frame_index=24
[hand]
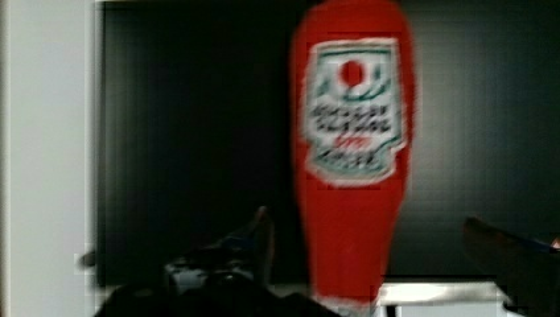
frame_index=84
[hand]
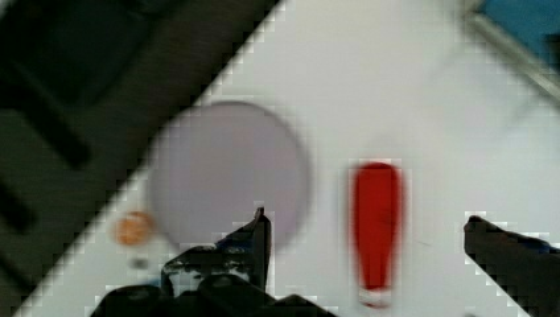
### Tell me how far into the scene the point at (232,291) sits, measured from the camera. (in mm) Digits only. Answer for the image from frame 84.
98

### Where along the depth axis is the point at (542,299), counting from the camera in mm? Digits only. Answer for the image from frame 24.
119

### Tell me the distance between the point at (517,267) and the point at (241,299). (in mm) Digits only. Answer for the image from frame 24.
94

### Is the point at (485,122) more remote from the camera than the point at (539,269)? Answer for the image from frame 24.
Yes

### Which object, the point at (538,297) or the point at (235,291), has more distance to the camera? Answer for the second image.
point at (538,297)

